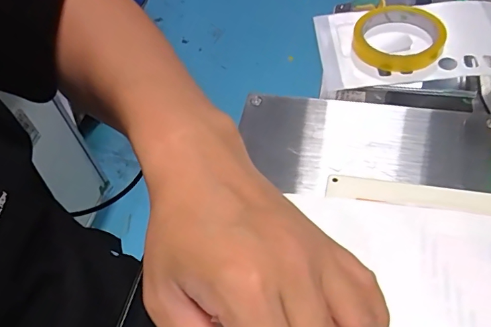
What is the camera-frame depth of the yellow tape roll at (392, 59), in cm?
46.3
